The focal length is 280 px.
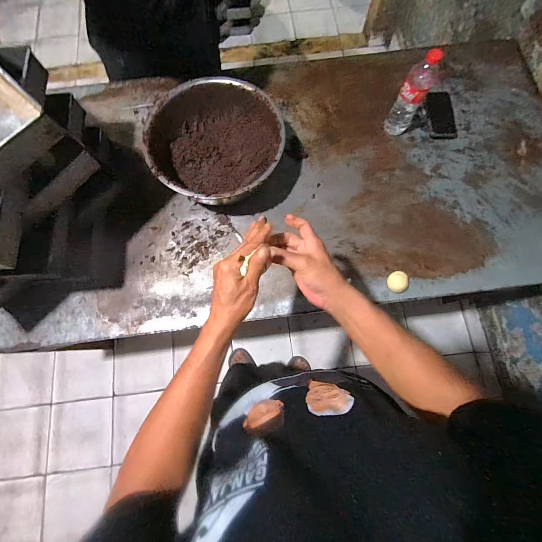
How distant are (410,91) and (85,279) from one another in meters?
0.943

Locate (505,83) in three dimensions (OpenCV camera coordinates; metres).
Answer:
(0.714, -0.573, 0.845)

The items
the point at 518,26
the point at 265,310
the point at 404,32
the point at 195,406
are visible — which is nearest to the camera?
the point at 195,406

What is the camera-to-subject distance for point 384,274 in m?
0.739

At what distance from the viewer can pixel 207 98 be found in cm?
78.3

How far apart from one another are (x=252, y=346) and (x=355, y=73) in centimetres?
123.9

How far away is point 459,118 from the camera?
831mm

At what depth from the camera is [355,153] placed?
2.685 ft

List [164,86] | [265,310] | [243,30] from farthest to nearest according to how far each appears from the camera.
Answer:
[243,30] > [164,86] > [265,310]

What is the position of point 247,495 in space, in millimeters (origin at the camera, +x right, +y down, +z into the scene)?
(-19, 180, 222)

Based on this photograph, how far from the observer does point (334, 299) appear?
409mm

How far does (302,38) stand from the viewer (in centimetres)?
188.3

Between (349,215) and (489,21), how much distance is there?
1187 mm

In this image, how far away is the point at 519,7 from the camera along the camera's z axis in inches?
40.07

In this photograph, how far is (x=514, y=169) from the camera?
78.4 centimetres

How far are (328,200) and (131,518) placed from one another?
74.5 centimetres

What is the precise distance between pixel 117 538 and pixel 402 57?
1.337m

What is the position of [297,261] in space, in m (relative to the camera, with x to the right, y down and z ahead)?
(0.038, -0.014, 0.405)

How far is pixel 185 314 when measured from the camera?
70.5 cm

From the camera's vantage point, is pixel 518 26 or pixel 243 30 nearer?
pixel 518 26

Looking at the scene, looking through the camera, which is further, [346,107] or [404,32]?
[404,32]

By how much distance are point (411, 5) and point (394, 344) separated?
2115mm

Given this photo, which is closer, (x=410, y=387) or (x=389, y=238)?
(x=410, y=387)
